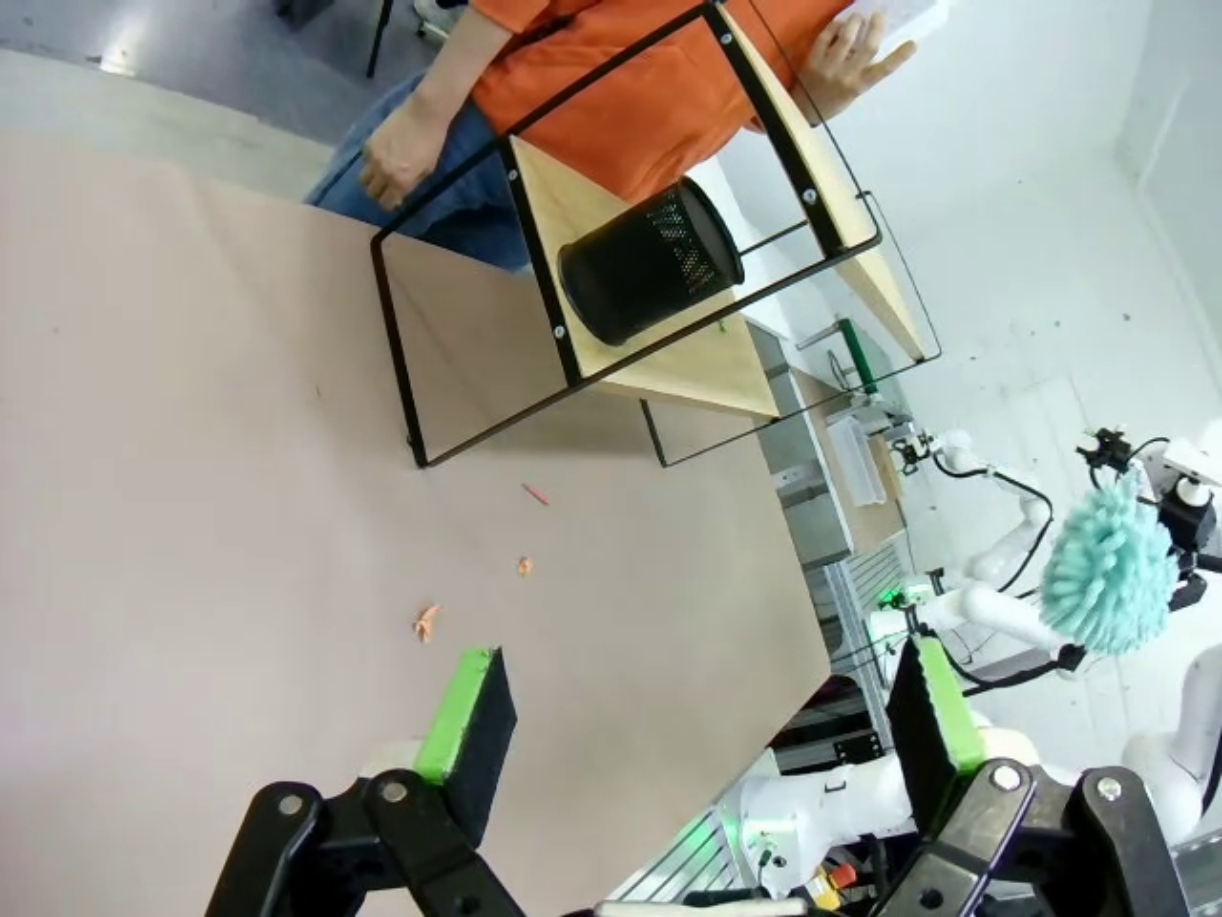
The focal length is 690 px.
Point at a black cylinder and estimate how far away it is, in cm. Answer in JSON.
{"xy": [663, 256], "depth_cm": 40.0}
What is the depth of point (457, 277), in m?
0.710
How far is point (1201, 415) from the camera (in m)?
2.296
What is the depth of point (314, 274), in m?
0.516
